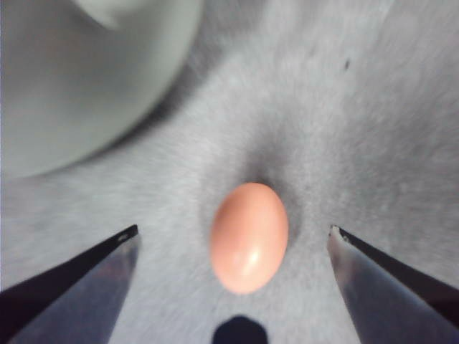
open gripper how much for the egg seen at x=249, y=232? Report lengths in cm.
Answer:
4.1 cm.
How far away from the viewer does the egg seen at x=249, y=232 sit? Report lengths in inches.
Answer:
6.3 in.
